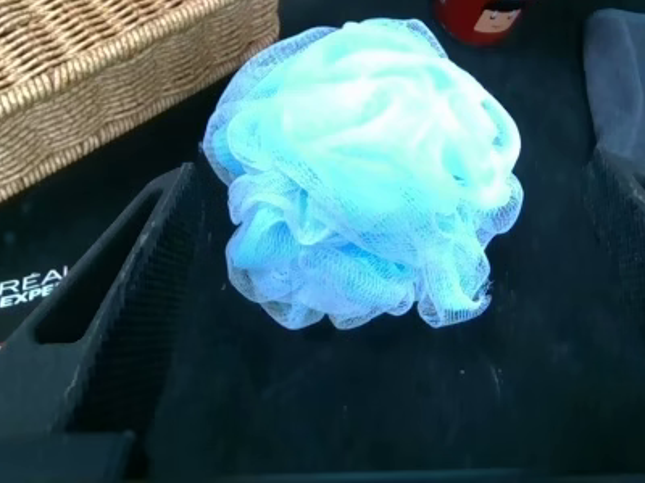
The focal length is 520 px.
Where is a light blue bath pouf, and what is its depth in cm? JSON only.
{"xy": [362, 169], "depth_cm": 19.2}
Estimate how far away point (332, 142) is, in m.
0.20
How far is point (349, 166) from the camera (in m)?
0.19
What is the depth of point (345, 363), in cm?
25.7
